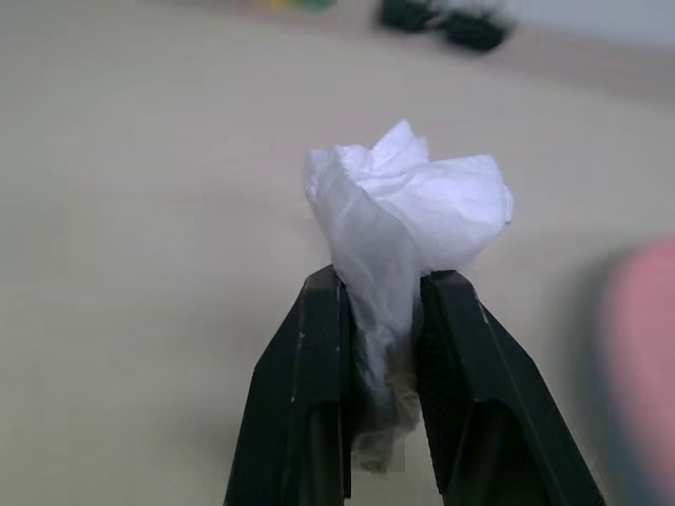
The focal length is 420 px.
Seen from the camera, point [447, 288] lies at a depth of 7.1 centimeters.
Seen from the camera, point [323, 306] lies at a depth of 6.7 centimeters.
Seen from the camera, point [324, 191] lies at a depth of 8.8 centimeters.
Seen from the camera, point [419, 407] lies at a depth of 7.7 centimeters.
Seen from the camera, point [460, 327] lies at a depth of 6.4 centimeters.
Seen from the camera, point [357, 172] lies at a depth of 9.1 centimeters.
